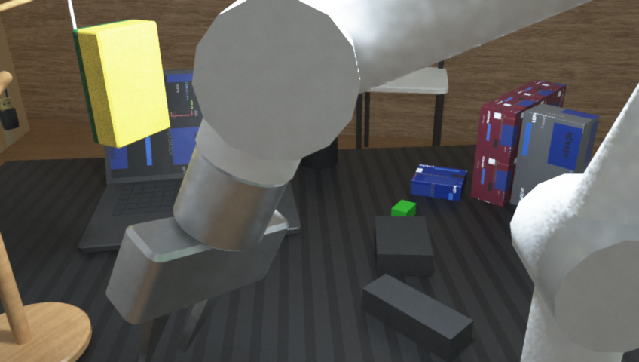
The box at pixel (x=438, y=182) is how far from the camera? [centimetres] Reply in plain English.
Around 91.6cm.
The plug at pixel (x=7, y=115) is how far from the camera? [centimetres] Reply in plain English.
Around 59.2cm.
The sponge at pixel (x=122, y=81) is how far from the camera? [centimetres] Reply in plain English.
Around 51.9cm.
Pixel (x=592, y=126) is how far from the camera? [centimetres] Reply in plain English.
Around 80.1cm.
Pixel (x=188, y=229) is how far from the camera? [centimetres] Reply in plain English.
Around 36.6cm.
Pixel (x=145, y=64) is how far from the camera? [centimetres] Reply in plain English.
Around 54.0cm.
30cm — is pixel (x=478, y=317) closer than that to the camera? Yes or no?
No
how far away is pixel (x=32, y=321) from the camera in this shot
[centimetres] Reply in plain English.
Somewhere near 62.7cm.
